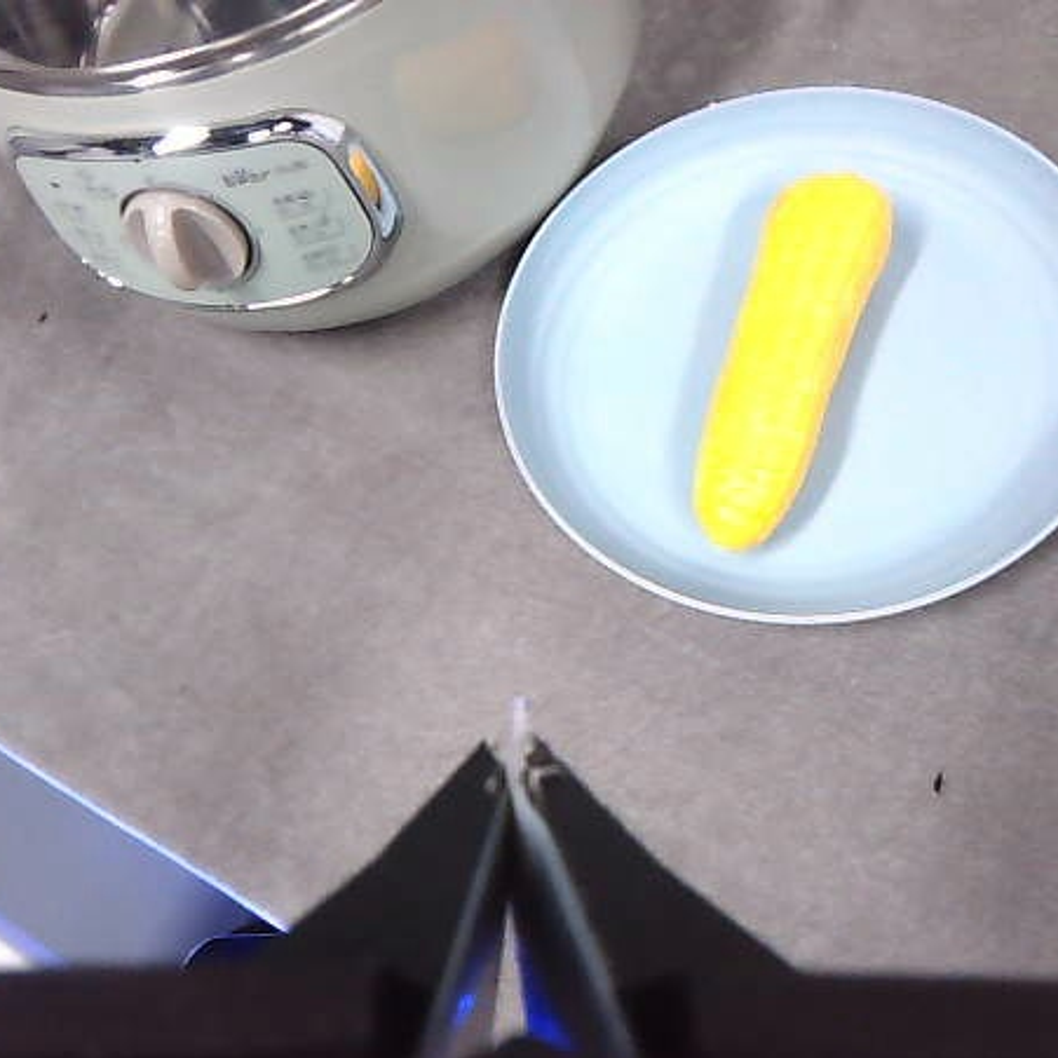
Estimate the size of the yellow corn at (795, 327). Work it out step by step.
Physical size ≈ 13.1 cm
Edge pixels: (723, 544), (846, 175)
Apparent size = √((846 - 723)² + (544 - 175)²) = 389 px
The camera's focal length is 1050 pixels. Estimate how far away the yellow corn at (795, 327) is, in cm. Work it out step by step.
Depth = focal length × physical size / apparent size = 1050 × 13.1 / 389 = 35.4 cm
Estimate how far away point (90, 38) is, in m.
0.42
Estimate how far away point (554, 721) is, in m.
0.34
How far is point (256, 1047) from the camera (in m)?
0.05
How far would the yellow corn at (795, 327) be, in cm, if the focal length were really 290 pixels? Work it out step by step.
Depth = focal length × physical size / apparent size = 290 × 13.1 / 389 = 9.8 cm
